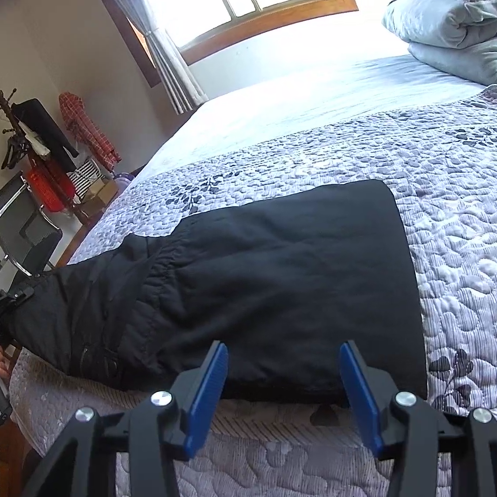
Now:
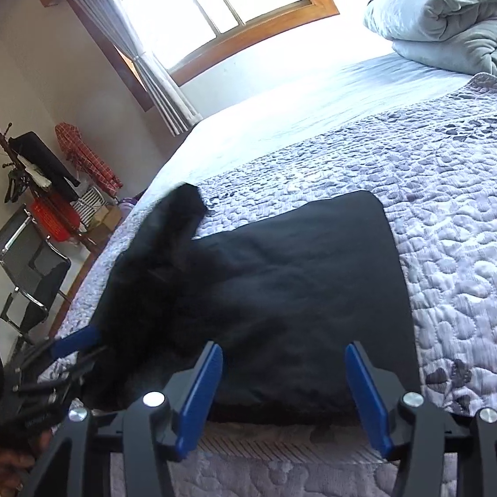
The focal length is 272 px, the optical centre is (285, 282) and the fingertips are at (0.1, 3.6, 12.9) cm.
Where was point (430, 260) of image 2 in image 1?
[437, 253]
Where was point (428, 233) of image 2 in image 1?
[435, 228]
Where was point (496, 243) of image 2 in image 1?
out of view
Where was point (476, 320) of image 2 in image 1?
[479, 314]
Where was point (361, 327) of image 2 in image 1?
[373, 311]
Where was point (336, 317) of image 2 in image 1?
[350, 297]
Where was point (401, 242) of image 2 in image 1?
[409, 233]
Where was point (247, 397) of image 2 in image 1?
[251, 371]
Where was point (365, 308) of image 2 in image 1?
[378, 289]
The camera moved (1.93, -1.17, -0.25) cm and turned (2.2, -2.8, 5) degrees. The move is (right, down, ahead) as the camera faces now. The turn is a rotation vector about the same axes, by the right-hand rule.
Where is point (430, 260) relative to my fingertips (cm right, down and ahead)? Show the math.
In image 1: (437, 253)
Lens distortion: too large to triangulate
Estimated depth ~ 23.2 cm
Right of the camera ~ 13.8 cm
Down from the camera ~ -2.0 cm
Offset = (right, down, depth) - fingertips = (13.8, -2.0, 23.2) - (0.1, 3.6, 12.9) = (13.7, -5.6, 10.3) cm
Between the fingers? no
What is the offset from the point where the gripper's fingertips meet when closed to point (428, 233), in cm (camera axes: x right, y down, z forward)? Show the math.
In image 1: (435, 228)
Lens distortion: too large to triangulate
Estimated depth ~ 24.9 cm
Right of the camera ~ 14.7 cm
Down from the camera ~ -5.0 cm
Offset = (right, down, depth) - fingertips = (14.7, -5.0, 24.9) - (0.1, 3.6, 12.9) = (14.6, -8.6, 12.0) cm
Between the fingers? no
